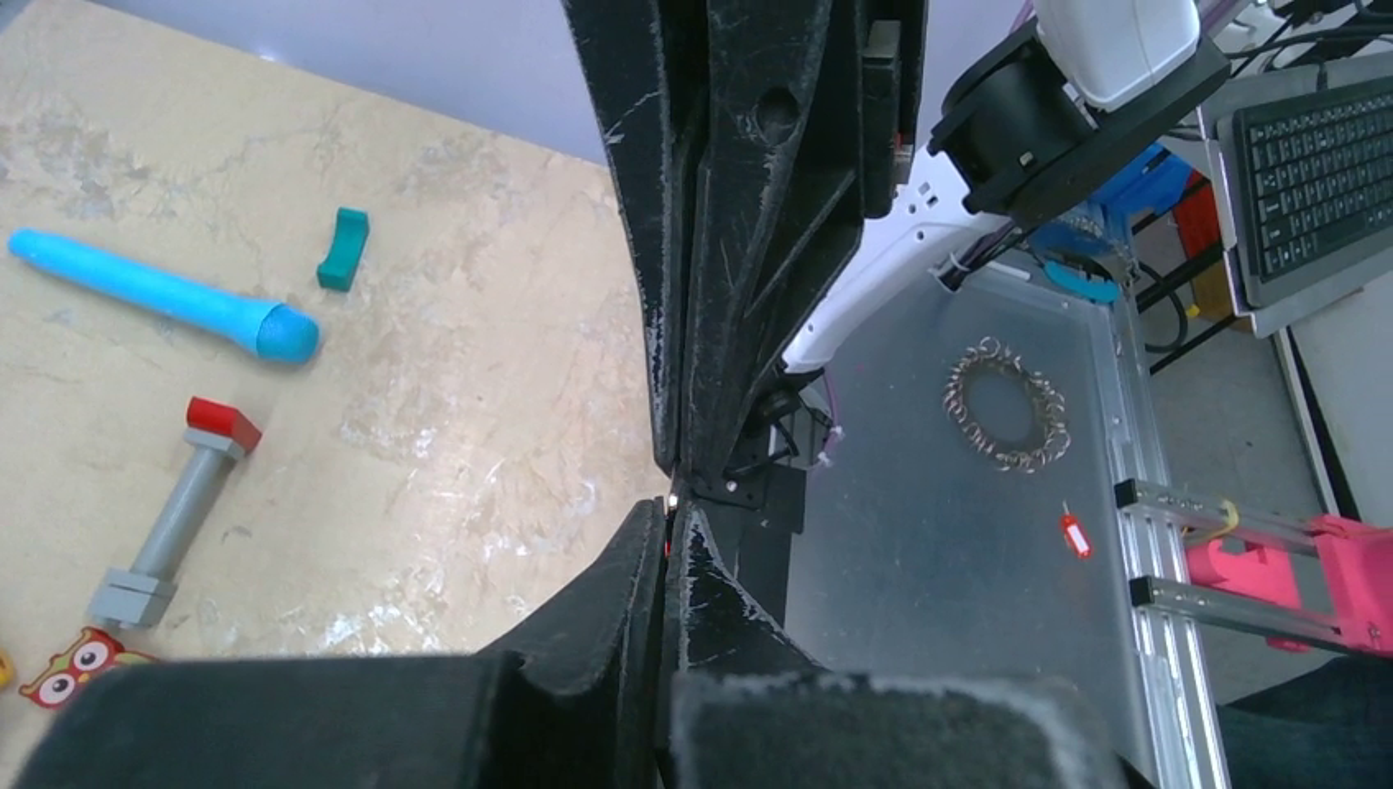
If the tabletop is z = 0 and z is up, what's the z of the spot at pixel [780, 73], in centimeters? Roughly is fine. It's 53cm up.
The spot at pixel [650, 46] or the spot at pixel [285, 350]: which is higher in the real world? The spot at pixel [650, 46] is higher.
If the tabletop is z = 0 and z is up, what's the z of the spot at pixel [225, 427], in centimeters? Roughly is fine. Its height is 5cm.
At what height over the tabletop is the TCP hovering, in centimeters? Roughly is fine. I'd estimate 47cm.
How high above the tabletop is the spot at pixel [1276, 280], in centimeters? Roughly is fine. Its height is 31cm.
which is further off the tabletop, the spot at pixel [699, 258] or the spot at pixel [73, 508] The spot at pixel [699, 258] is higher.
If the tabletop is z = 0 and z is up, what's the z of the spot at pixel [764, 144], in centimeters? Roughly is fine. Its height is 52cm.
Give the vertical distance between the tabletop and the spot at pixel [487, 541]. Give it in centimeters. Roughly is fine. It's 0cm up.
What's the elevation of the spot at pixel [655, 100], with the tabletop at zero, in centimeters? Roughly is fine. Its height is 51cm.
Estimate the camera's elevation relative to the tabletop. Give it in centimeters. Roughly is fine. The camera is at 61cm.
